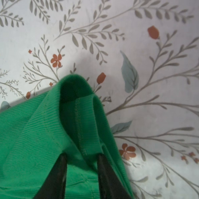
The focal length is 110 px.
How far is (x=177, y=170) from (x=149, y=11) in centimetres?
12.3

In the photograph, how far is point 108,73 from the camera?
0.333 ft

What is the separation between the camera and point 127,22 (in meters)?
0.09

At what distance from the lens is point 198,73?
0.09 meters

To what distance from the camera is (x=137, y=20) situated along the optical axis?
92 mm

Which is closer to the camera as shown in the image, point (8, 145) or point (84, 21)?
point (84, 21)

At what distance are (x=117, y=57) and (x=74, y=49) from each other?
4.0 centimetres

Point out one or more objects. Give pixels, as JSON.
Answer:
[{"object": "hem", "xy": [75, 110]}]

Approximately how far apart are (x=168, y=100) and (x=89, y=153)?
0.244 ft

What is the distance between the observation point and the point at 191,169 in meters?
0.11

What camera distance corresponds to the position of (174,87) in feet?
0.32

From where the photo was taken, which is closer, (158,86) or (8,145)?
(158,86)

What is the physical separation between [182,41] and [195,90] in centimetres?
3.6

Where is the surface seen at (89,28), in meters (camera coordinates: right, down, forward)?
(-0.009, -0.059, 0.097)

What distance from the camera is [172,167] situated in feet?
0.35

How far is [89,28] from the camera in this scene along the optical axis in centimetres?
9.7

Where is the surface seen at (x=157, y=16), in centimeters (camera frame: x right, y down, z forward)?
(4.2, -5.9, 9.0)
